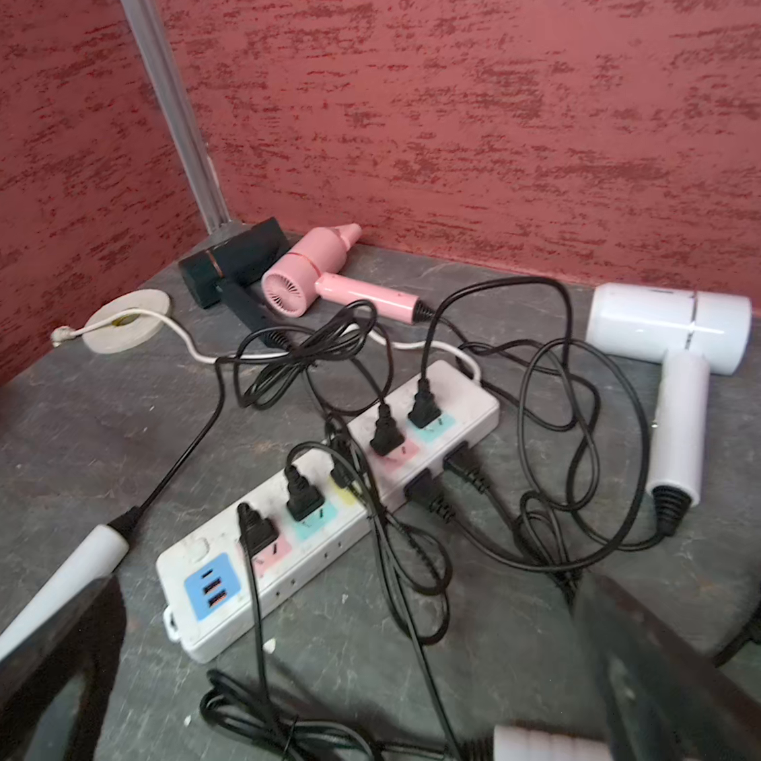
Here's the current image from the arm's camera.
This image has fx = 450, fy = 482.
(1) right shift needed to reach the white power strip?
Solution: no
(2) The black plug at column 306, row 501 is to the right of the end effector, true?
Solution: no
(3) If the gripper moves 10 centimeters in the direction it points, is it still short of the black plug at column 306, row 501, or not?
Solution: yes
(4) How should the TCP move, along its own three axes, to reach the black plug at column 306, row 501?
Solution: 3.6 centimeters left, 16.8 centimeters down and 20.3 centimeters forward
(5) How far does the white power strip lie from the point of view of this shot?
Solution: 34.0 centimeters
